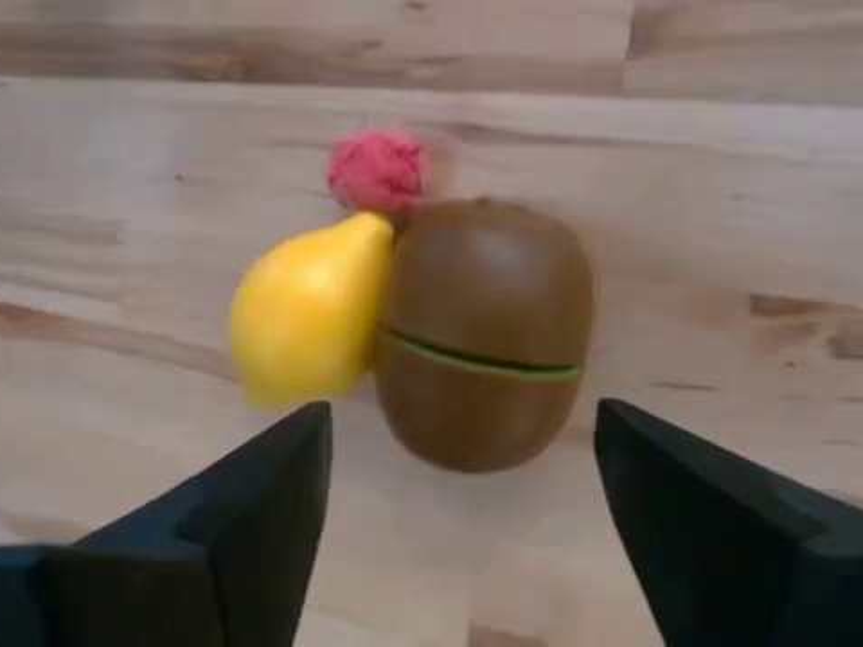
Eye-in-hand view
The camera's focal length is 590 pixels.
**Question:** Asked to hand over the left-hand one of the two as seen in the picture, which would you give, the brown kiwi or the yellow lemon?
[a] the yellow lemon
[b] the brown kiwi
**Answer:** a

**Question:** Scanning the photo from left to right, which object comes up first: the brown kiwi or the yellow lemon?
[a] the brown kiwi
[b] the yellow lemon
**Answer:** b

